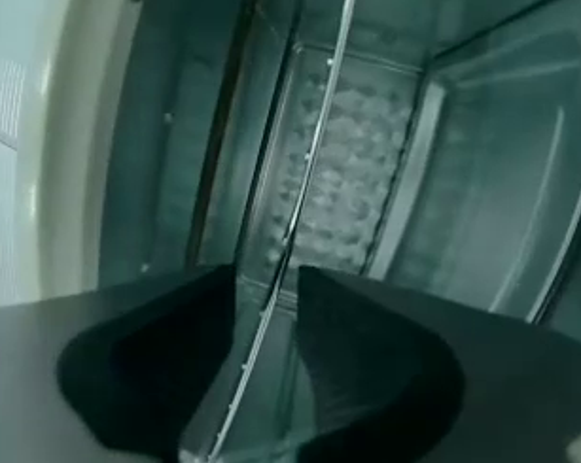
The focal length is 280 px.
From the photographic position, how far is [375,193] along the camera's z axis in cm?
30.0

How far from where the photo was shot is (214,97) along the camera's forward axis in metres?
0.112

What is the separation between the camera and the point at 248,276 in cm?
34.0

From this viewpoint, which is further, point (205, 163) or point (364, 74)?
point (364, 74)

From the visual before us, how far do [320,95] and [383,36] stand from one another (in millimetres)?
91

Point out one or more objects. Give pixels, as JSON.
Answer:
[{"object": "thin metal shelf", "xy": [328, 99]}]

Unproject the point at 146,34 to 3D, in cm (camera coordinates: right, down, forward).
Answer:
(-4.3, -5.5, 6.4)

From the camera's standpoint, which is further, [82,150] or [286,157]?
[286,157]

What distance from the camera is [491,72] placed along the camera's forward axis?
0.146 m

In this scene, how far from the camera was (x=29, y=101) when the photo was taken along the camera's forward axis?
0.181 ft

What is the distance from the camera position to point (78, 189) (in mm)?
72

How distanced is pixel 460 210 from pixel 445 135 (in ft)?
0.260

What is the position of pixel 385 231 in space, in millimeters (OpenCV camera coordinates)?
(96, 3, 295)

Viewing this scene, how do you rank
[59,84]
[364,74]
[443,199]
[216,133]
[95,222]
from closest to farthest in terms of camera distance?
1. [59,84]
2. [95,222]
3. [216,133]
4. [443,199]
5. [364,74]

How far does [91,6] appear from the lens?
0.048 m

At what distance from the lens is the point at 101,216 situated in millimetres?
83

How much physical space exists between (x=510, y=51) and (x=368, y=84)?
0.510 feet

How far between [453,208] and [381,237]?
106mm
